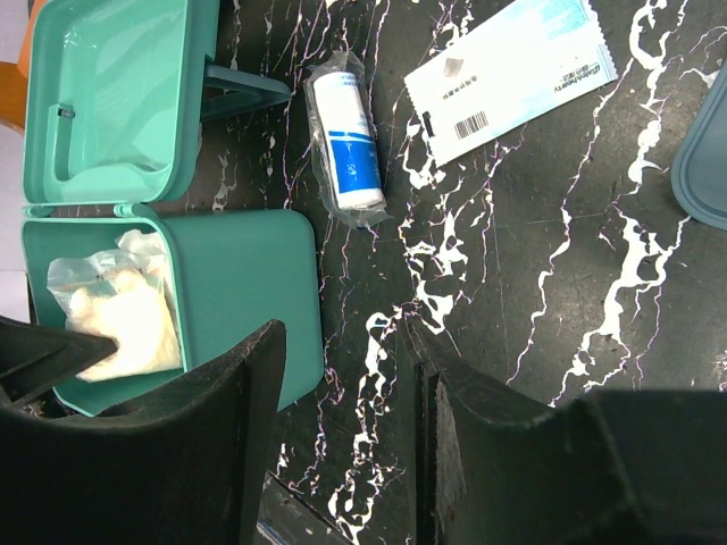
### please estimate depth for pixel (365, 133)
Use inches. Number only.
11.0

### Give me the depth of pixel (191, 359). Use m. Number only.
0.253

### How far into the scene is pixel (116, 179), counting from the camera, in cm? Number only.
29.0

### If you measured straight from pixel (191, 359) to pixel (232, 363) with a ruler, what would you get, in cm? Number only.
17.1

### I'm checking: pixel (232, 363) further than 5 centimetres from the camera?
Yes

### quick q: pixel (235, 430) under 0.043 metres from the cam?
No

